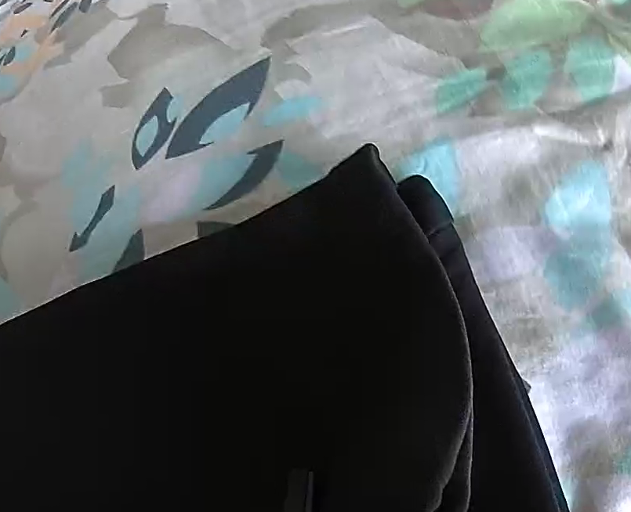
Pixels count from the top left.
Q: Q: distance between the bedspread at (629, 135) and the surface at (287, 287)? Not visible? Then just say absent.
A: ~13.5 centimetres
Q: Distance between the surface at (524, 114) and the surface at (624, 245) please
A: Best guess: 6.0 centimetres.
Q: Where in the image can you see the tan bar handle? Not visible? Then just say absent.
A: absent
